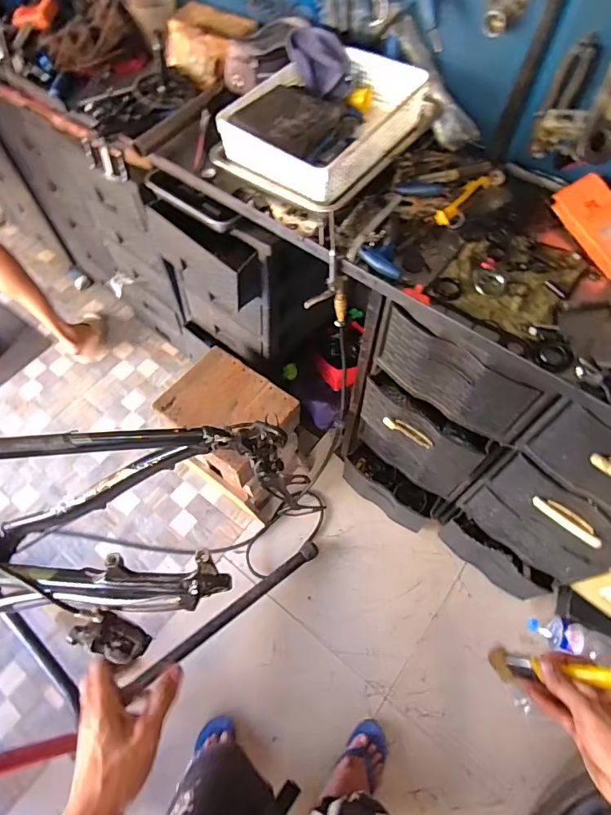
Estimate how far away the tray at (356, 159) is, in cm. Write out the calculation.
Opposite edges: (387, 57), (262, 185)
Real size across the view ~ 32.7 cm
Size in the image = sqrt((387 - 262)**2 + (185 - 57)**2) = 179 px
Focal length ~ 460 px
Distance from the camera = focal length * real size / size in the image = 460 * 32.7 / 179 = 84.0 cm
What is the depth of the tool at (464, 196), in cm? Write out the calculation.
Opposite edges: (436, 224), (489, 176)
Real size across the view ~ 13.0 cm
Size in the image = sqrt((489 - 436)**2 + (224 - 176)**2) = 72 px
Distance from the camera = focal length * real size / size in the image = 460 * 13.0 / 72 = 83.1 cm
